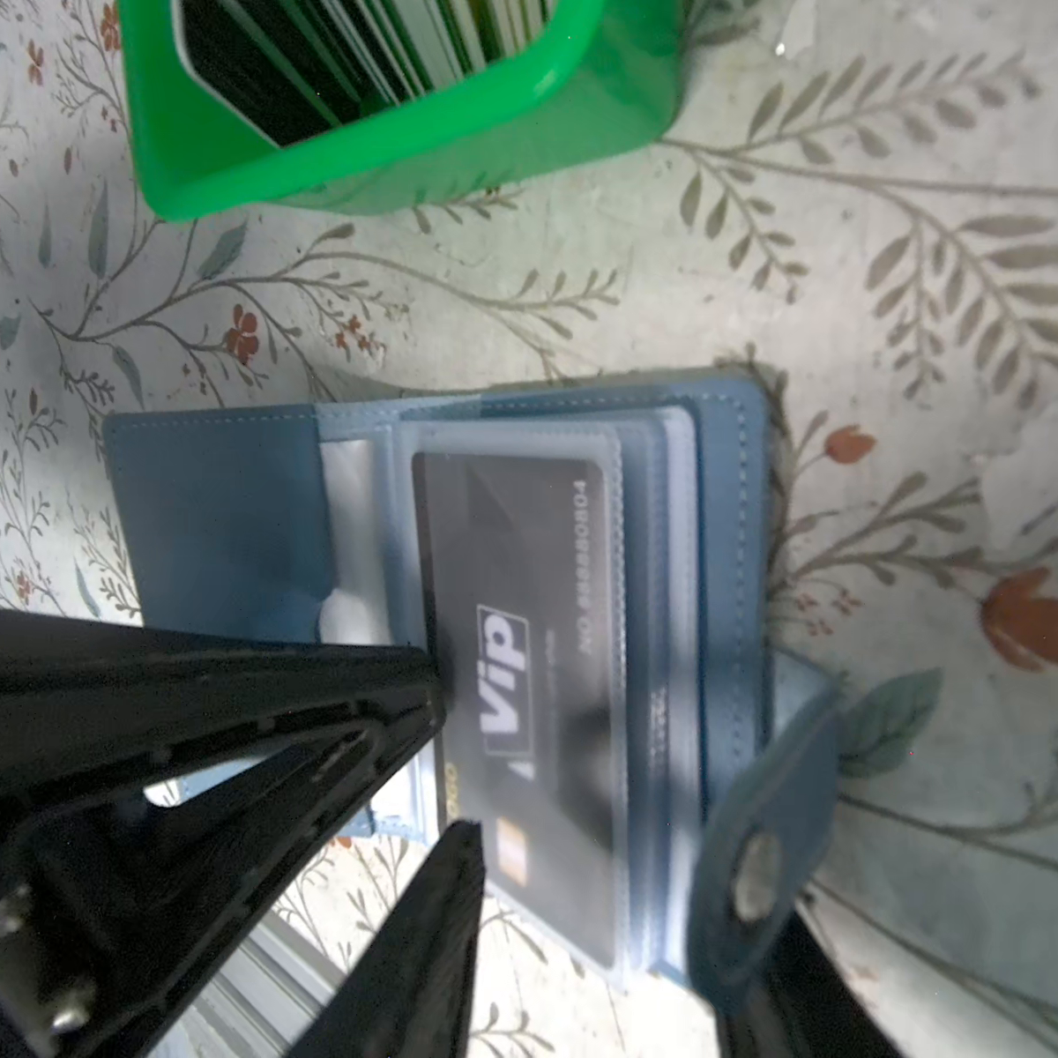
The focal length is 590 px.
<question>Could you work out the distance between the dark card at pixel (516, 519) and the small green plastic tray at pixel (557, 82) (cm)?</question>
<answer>6.4 cm.</answer>
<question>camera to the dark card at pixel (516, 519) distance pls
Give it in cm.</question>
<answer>10.8 cm.</answer>
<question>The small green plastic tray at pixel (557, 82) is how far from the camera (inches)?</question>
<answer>2.4 in.</answer>
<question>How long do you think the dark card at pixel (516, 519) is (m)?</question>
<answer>0.088 m.</answer>
